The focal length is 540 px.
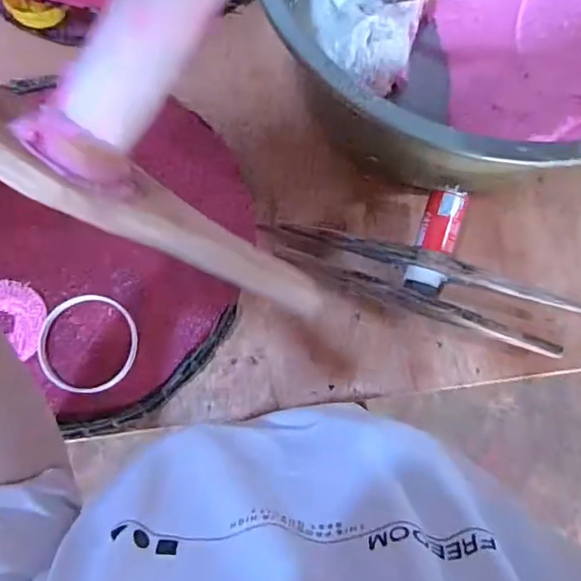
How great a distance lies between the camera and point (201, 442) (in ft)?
1.12

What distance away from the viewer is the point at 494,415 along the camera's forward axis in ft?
4.37

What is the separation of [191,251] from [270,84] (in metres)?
0.39

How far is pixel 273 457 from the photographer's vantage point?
13.06 inches

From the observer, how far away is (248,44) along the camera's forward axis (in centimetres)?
59.0

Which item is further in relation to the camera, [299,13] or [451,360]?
[299,13]

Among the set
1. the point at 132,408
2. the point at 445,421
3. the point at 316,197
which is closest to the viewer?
the point at 132,408

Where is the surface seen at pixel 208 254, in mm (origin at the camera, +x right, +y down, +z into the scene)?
(-39, -17, 254)

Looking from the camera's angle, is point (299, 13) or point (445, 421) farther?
point (445, 421)

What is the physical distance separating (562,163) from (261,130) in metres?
0.30

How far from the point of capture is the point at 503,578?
226mm

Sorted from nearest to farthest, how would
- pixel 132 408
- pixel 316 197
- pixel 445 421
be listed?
1. pixel 132 408
2. pixel 316 197
3. pixel 445 421

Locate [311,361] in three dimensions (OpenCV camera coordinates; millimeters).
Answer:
(20, 68, 512)

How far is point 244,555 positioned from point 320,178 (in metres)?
0.39

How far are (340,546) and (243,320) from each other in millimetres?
288

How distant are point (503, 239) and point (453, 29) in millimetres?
238

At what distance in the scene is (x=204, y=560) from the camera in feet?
0.88

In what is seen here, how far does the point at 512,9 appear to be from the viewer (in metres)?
0.52

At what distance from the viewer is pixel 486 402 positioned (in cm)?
133.7

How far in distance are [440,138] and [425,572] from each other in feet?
0.94

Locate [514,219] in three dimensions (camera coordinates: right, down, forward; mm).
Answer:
(229, -73, 552)

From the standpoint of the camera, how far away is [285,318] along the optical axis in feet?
1.71

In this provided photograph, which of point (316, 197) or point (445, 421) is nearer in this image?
point (316, 197)
